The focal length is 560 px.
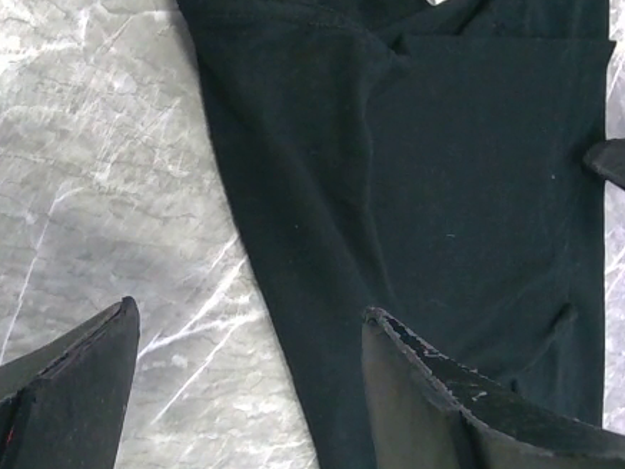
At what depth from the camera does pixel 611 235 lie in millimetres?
463

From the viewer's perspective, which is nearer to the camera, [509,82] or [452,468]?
[452,468]

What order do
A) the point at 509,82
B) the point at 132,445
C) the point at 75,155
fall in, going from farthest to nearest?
1. the point at 509,82
2. the point at 132,445
3. the point at 75,155

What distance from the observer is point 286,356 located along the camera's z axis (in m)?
0.279

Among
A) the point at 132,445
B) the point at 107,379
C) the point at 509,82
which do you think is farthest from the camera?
the point at 509,82

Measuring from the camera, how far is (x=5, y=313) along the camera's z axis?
193mm

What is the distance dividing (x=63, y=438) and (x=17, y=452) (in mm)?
18

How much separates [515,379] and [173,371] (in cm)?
26.0

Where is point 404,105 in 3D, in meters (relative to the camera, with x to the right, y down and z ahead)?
(0.044, -0.063, 0.281)

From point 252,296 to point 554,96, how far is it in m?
0.229

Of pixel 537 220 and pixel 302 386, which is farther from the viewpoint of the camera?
pixel 537 220

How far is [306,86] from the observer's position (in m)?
0.240

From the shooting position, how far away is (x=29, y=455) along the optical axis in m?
0.080

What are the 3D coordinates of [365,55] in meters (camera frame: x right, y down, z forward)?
(0.023, -0.078, 0.249)

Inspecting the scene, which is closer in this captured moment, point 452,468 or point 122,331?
point 452,468

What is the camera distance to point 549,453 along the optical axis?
5.2 cm

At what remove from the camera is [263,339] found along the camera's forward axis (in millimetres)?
270

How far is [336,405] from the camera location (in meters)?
0.306

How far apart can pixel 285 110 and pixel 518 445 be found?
0.194 m

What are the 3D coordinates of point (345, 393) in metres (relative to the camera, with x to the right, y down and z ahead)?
(0.018, 0.087, 0.306)

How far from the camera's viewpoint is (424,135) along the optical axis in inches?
11.62

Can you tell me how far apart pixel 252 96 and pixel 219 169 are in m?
0.033

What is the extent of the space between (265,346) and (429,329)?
0.113 meters
